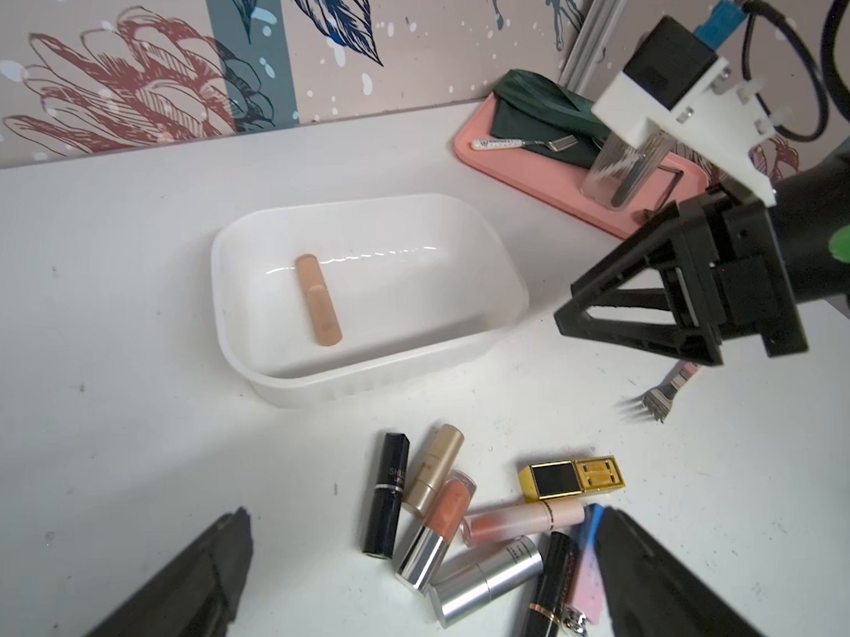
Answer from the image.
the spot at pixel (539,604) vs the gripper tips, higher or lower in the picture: Lower.
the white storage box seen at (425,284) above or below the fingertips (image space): Above.
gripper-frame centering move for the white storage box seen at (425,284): 0.002 meters to the right; 0.062 meters down.
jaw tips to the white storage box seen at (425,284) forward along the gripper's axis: 0.300 meters.
